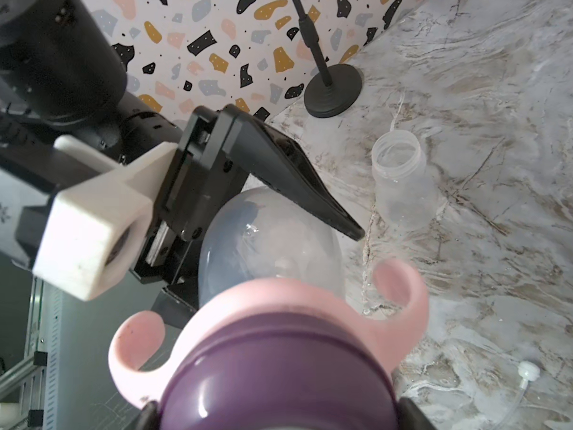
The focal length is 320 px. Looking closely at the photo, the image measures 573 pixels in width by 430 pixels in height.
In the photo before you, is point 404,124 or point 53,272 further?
point 404,124

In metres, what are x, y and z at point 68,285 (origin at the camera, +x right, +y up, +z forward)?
(-0.071, -0.022, 0.101)

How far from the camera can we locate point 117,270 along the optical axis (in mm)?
112

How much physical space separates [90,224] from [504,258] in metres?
0.44

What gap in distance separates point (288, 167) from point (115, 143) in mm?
107

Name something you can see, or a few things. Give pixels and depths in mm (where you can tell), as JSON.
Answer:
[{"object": "thin white-tipped tube", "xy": [528, 370], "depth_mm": 322}, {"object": "bare clear bottle", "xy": [402, 178]}, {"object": "pink two-handled collar", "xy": [413, 314]}, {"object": "purple teat ring", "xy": [274, 385]}]

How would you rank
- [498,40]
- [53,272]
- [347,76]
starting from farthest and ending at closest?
1. [347,76]
2. [498,40]
3. [53,272]

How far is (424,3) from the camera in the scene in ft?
2.12

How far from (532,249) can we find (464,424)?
204 mm

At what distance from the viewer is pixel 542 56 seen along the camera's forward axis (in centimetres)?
49.0

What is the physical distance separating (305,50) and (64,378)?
0.81 meters

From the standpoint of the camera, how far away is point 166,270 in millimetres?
185

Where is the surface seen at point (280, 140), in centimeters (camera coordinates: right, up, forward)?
(-0.4, 3.5, 16.9)

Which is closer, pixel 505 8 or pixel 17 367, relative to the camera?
pixel 505 8

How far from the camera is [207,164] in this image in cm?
15.7

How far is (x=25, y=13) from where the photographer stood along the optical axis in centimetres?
13.9

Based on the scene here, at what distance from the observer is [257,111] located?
748 millimetres

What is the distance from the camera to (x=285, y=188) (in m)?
0.16
